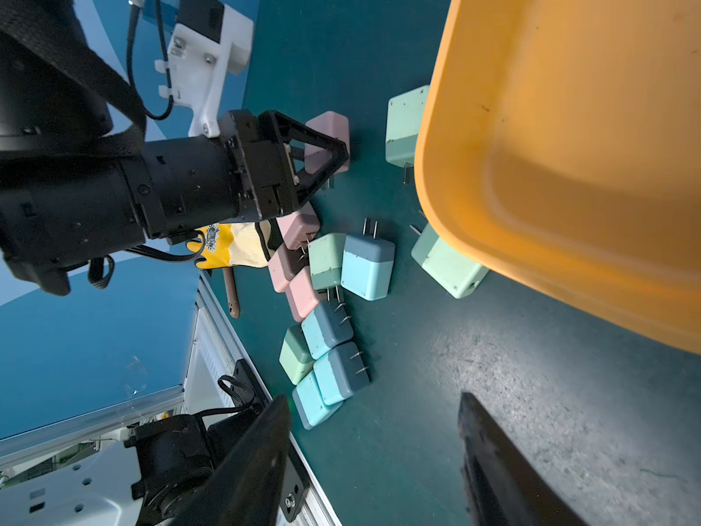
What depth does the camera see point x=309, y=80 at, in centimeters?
Around 33 cm.
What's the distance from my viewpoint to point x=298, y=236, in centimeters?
31 cm, roughly.
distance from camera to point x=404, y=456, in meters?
About 0.25 m from the camera.
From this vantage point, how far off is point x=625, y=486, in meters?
Looks like 0.15 m.
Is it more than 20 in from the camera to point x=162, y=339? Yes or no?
Yes.
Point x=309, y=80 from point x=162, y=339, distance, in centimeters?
About 56 cm apart.
